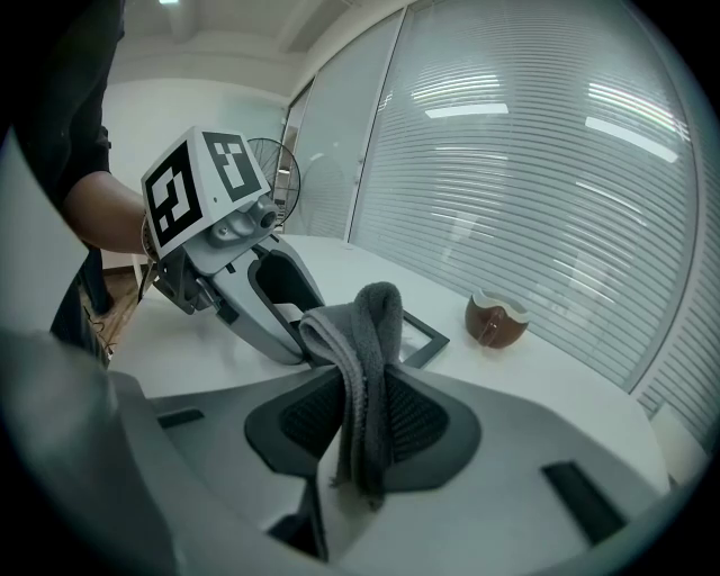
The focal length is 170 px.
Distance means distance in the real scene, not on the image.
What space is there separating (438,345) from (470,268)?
0.316 metres

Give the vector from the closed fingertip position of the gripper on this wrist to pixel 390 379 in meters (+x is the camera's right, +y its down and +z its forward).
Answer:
(0.021, 0.002, -0.016)

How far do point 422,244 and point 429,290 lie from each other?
0.191 meters

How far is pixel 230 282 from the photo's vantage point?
97 mm

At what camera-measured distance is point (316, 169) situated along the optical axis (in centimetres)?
95.3

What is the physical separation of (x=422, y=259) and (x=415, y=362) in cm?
41.0

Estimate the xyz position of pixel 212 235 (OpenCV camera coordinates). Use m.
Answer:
(-0.102, -0.032, 0.086)

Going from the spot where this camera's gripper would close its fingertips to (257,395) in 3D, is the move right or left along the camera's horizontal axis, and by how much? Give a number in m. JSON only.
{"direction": "left", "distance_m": 0.038}

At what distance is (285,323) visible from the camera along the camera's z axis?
4.94 inches

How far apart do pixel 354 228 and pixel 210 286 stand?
0.687 meters

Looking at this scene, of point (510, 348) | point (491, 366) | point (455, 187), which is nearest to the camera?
point (491, 366)

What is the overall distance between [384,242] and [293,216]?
3.380ft

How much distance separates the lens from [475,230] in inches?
15.19

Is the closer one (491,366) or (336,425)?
(336,425)

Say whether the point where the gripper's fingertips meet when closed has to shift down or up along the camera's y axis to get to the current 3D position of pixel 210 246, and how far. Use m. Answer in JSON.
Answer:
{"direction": "up", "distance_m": 0.078}

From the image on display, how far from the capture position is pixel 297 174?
1.170 metres

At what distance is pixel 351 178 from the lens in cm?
71.6

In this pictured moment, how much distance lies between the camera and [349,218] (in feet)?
2.361

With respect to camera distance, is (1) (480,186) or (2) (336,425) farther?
(1) (480,186)

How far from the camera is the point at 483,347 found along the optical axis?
0.210 m

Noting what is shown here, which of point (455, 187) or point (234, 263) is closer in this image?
point (234, 263)

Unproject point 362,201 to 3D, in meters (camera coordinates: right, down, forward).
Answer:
(-0.017, -0.350, 0.676)

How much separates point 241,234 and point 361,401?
13.9cm

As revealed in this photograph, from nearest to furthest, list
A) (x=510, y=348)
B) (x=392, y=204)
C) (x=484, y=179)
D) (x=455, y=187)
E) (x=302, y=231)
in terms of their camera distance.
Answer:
(x=510, y=348) → (x=484, y=179) → (x=455, y=187) → (x=392, y=204) → (x=302, y=231)

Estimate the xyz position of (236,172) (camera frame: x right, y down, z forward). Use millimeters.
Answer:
(-93, -80, 90)

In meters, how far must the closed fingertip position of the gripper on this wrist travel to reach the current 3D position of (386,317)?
0.037

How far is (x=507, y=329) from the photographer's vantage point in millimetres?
184
